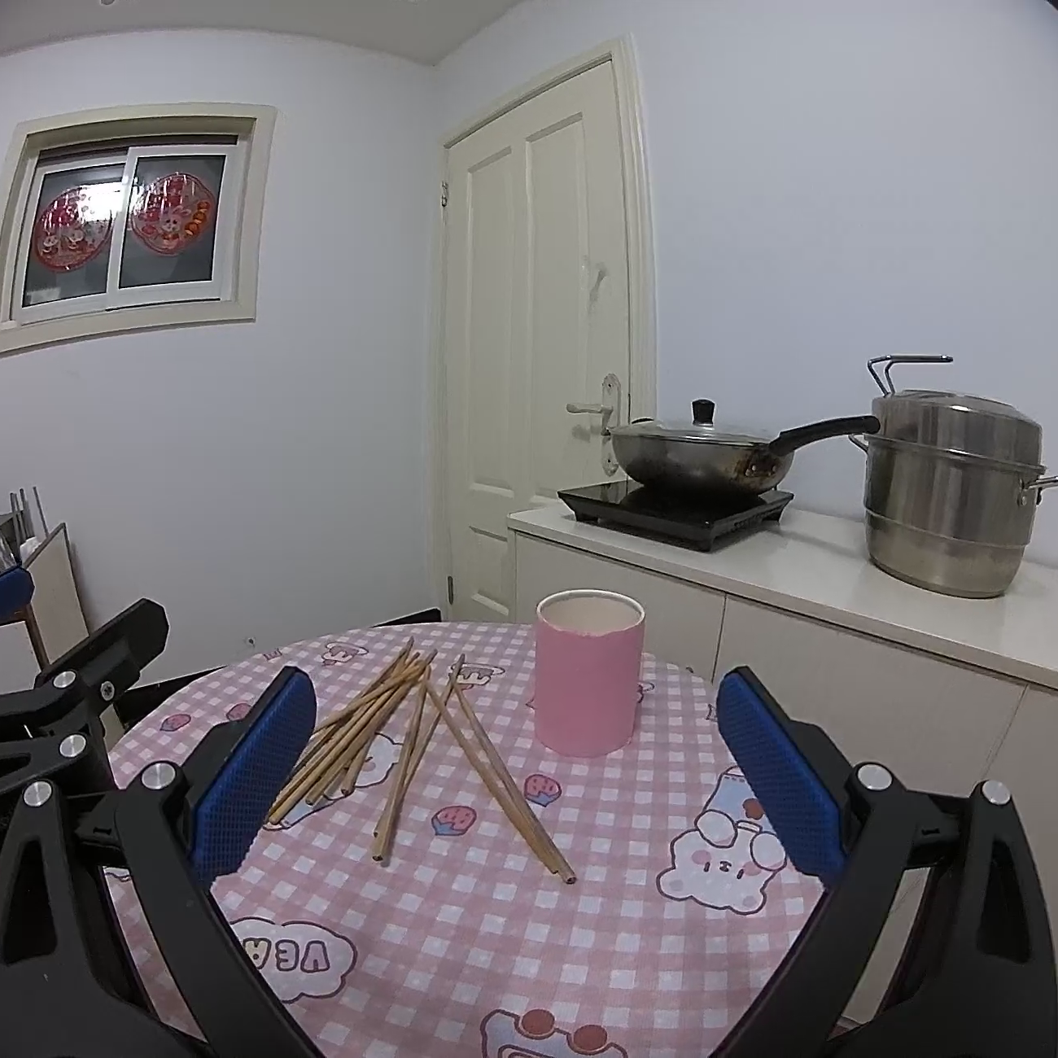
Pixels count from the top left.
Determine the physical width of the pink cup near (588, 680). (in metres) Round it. 0.08 m
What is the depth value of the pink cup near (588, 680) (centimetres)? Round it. 34 cm
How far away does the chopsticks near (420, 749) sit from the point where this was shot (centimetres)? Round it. 36 cm
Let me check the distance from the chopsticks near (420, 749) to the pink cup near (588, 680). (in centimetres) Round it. 14 cm
